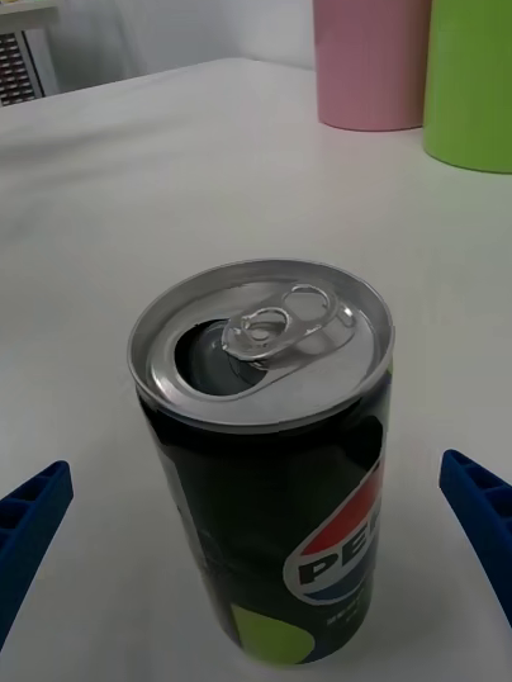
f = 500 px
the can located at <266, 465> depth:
0.084 m
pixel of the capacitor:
No capacitor in view
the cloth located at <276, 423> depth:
Cloth not found
